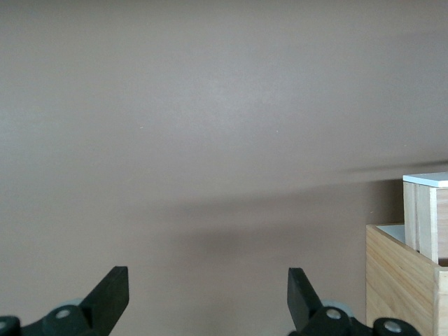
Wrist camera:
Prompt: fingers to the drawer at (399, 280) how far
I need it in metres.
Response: 0.437 m.

